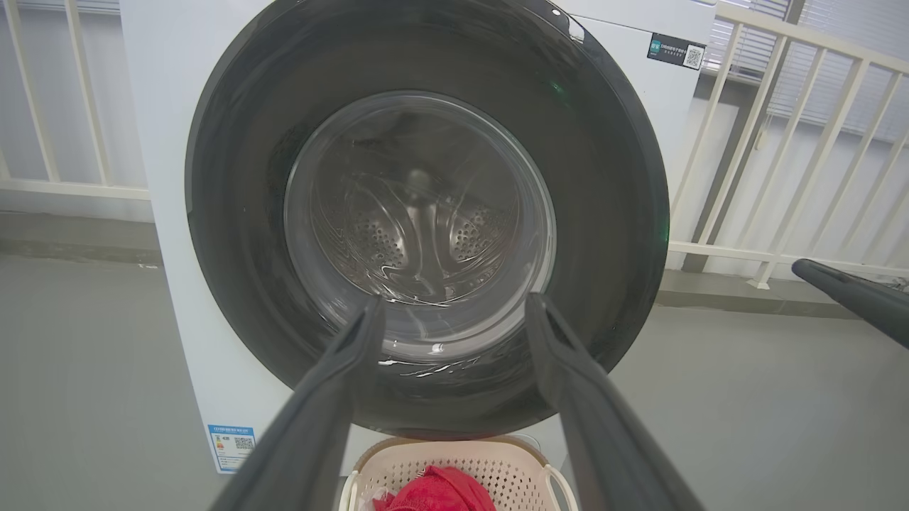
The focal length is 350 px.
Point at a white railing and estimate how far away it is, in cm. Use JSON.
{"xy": [777, 27], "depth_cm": 105.9}
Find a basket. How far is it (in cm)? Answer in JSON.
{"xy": [513, 470], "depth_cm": 52.9}
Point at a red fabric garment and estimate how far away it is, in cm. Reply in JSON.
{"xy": [446, 490], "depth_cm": 46.0}
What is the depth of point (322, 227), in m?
0.425
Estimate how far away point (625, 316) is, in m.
0.343
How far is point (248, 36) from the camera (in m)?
0.276
